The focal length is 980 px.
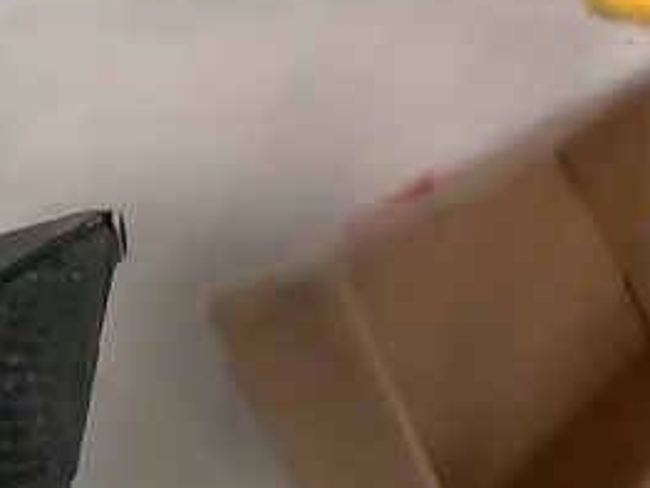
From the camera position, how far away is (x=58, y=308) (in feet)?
0.295

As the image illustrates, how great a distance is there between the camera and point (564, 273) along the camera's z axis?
0.331m

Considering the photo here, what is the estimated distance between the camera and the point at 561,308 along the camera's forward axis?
32.6 centimetres

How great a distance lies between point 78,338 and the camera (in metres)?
0.096
